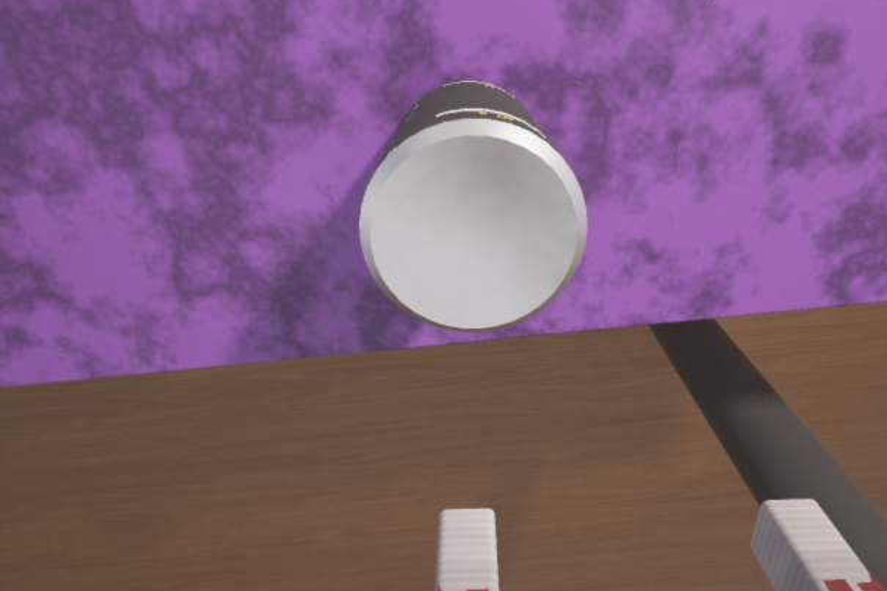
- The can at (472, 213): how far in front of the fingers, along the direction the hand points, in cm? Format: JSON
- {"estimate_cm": 9.3}
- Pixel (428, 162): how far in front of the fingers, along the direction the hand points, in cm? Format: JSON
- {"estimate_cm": 9.2}
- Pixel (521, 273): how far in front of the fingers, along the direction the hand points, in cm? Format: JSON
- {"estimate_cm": 9.3}
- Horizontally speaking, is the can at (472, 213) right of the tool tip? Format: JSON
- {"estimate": false}
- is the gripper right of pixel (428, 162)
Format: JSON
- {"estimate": true}
